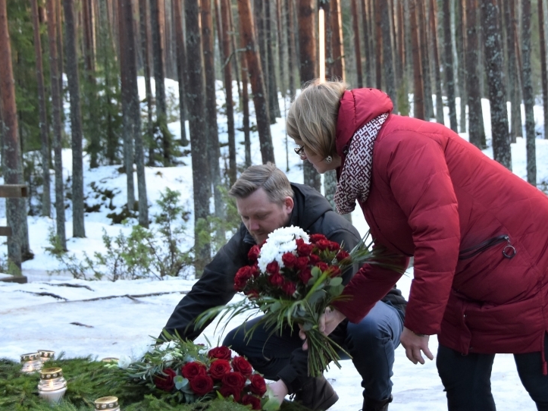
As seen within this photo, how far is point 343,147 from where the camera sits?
8.15ft

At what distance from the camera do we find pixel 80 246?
16518mm

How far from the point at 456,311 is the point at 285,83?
26.4 m

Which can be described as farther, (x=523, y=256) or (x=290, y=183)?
(x=290, y=183)

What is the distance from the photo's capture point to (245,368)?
308 centimetres

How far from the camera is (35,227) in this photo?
61.8ft

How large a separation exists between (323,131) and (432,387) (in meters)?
2.37

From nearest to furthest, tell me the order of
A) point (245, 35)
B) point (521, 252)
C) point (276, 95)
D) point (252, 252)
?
point (521, 252)
point (252, 252)
point (245, 35)
point (276, 95)

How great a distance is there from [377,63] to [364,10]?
2249 mm

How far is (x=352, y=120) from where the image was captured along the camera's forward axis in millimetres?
2454

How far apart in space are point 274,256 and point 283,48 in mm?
27256

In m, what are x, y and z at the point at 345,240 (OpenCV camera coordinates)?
(0.29, 0.14, 3.26)

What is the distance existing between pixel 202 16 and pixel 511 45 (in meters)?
7.66

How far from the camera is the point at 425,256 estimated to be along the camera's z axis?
2240mm

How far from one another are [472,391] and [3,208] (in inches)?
745

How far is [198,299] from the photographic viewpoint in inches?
133

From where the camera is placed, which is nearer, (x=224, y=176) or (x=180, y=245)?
(x=180, y=245)

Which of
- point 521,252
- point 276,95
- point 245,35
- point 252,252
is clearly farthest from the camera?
point 276,95

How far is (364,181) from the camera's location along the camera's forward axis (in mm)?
2440

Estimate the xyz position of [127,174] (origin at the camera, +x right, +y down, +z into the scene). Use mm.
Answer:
(-3388, -724, 18954)

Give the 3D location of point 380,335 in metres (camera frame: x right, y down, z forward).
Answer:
(0.41, 0.50, 3.08)

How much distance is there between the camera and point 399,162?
234 cm
